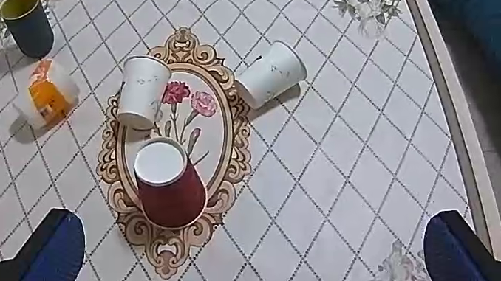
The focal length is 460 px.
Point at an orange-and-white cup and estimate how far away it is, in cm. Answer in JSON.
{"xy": [49, 96], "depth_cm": 61.6}
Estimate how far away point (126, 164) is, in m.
0.609
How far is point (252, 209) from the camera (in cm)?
57.1
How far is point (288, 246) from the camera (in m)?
0.538
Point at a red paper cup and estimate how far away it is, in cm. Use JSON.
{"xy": [169, 184], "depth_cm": 48.2}
